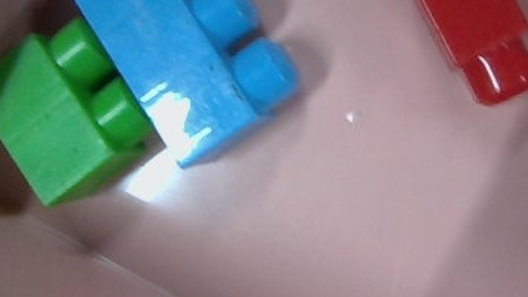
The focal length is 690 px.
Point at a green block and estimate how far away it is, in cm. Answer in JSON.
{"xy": [65, 115], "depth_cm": 28.1}
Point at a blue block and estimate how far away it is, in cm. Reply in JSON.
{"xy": [170, 19], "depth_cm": 27.6}
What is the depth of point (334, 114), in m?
0.298
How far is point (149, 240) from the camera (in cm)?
30.9
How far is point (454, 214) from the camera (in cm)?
28.9
